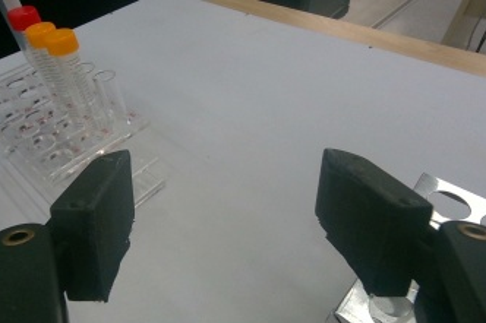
Is the orange cap at (60,40) most distant from the right or left edge of the photo?
a: right b: left
a
Sweeping sideways from the photo's centre, which direction gets you to the edge without ever passing the orange cap at (60,40), right or left?
a: left b: right
b
